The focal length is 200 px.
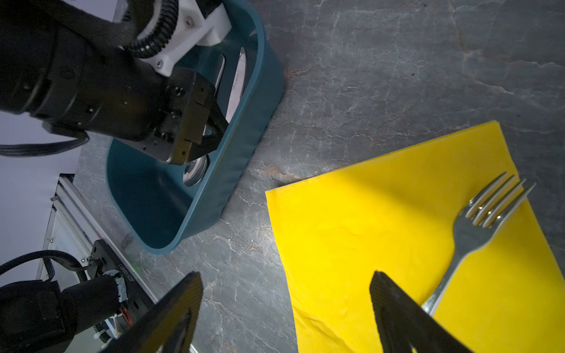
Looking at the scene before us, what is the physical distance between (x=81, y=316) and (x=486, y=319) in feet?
1.481

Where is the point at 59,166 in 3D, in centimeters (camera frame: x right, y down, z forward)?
(-51.3, -0.6, 45.1)

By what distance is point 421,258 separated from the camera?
0.159 meters

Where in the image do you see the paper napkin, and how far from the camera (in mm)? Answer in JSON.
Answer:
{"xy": [366, 229], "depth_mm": 178}

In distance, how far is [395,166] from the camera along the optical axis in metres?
0.170

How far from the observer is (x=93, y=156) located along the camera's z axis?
403 mm

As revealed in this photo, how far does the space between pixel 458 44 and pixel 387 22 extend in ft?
0.192

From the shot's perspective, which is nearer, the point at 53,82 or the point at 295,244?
the point at 53,82

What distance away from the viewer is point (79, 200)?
16.50 inches

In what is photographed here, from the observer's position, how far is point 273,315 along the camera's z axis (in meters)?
0.217

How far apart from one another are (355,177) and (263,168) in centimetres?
10.0

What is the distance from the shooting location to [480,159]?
5.78 inches

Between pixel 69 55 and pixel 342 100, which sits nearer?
pixel 69 55

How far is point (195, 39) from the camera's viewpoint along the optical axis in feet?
0.532

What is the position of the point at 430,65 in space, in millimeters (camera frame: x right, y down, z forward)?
(119, -81, 164)

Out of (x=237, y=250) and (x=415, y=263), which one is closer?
(x=415, y=263)

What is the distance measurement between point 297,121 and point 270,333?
0.718 ft

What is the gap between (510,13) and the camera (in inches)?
5.67
